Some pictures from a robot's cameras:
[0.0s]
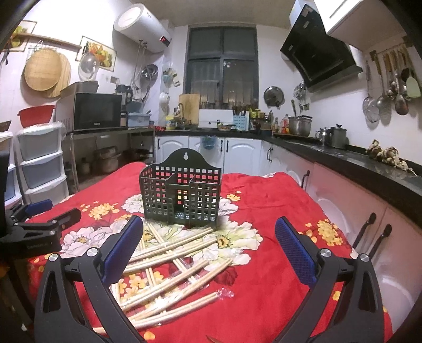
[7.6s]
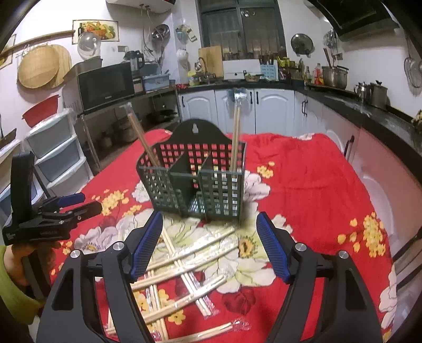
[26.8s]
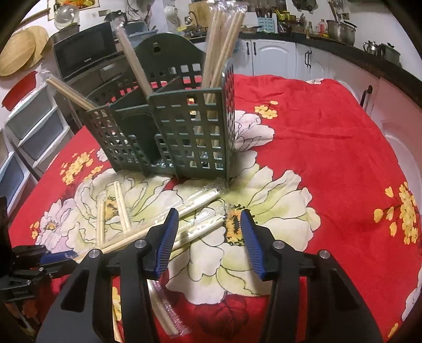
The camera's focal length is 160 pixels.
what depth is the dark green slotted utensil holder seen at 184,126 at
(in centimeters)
13.5 cm
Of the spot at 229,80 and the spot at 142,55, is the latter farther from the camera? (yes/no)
Yes
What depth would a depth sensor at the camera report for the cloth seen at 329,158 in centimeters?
16.5 cm
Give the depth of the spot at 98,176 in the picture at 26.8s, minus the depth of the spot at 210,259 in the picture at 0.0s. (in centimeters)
-3.4 cm
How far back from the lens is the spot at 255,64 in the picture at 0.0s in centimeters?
199.3 cm
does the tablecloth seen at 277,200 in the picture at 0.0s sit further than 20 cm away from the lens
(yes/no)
Yes
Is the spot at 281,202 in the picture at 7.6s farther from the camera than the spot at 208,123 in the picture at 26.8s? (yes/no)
Yes
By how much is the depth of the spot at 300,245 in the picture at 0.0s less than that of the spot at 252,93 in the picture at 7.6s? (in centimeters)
135.9 cm
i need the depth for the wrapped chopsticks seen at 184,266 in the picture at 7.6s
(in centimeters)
20.4 cm
